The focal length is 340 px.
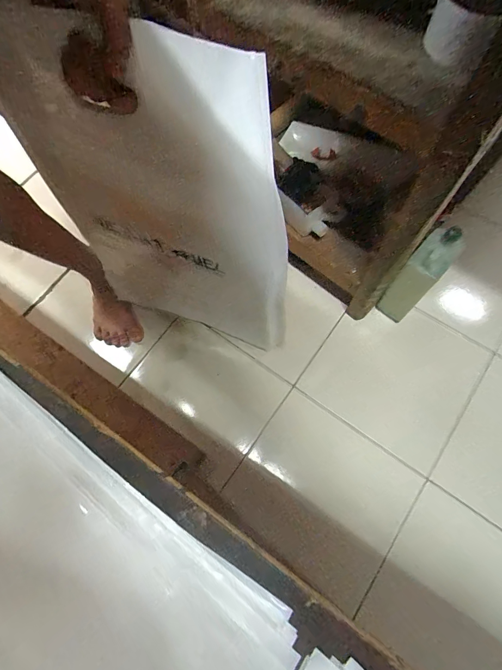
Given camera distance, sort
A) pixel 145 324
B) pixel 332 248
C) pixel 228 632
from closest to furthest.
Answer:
pixel 228 632, pixel 332 248, pixel 145 324

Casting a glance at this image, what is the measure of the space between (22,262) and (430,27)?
2.930 ft

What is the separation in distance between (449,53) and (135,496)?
0.495 m

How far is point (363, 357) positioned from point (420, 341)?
154mm

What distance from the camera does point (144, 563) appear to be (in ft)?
0.623

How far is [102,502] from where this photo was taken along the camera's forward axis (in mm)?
202

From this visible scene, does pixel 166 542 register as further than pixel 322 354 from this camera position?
No

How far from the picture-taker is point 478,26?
0.308 meters

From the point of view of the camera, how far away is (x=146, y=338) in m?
0.756

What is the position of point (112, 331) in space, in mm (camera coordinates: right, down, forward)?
(-303, -8, 741)

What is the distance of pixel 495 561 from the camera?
0.617 metres

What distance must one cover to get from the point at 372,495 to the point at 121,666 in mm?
531

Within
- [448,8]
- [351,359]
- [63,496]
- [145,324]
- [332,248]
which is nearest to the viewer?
[63,496]

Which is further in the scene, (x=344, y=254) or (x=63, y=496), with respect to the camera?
(x=344, y=254)

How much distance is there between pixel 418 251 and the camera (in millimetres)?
574

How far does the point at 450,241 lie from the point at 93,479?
1.812ft

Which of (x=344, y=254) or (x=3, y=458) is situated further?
(x=344, y=254)

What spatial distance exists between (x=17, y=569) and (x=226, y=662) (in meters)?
0.125

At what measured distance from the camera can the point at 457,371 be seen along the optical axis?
63.4 centimetres

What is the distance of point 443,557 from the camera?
2.261ft

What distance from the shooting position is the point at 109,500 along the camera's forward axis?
20.3 centimetres

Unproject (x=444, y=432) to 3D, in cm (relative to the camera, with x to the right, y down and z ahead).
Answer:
(40.6, 20.6, 71.4)

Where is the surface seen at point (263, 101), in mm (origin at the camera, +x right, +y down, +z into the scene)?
(14, -247, 359)
